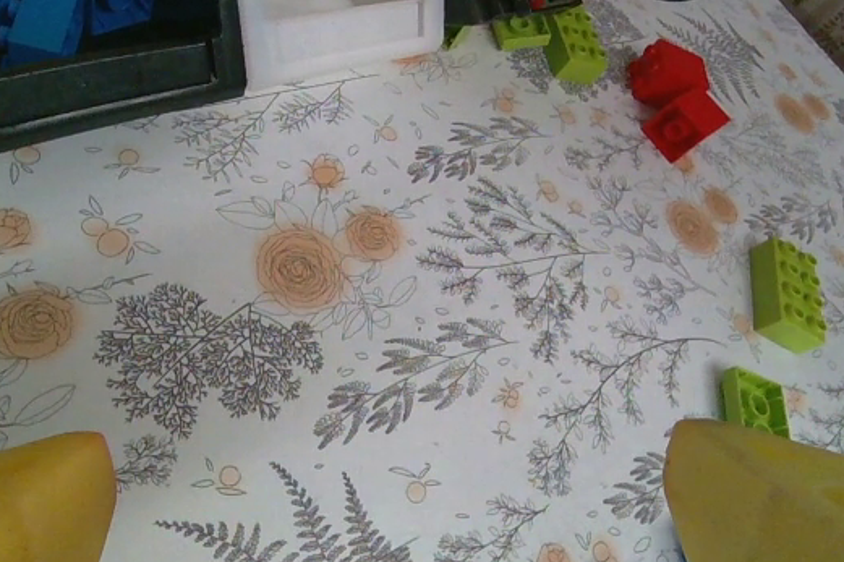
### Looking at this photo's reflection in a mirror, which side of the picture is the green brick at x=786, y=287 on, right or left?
Left.

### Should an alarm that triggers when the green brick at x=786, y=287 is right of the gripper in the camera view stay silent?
No.

